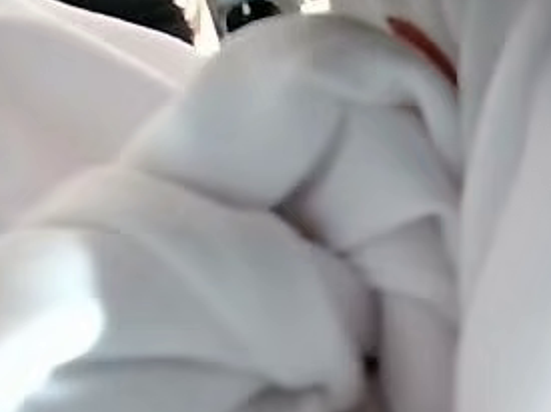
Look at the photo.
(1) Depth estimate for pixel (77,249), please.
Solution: I'd say 83 mm.
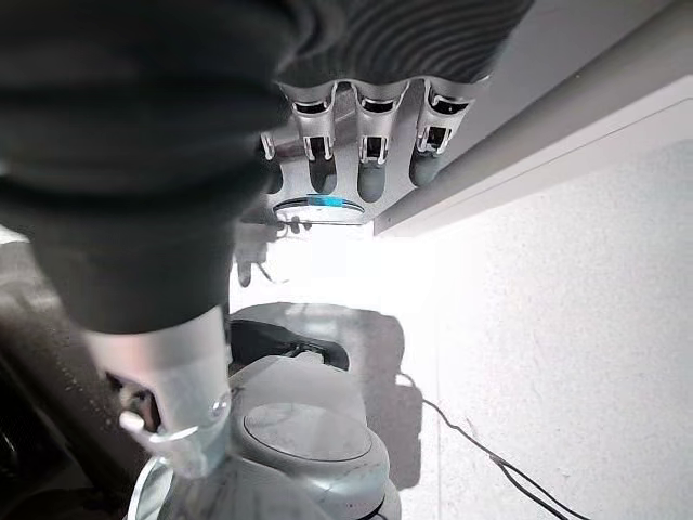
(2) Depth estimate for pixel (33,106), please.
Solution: I'd say 45 mm.
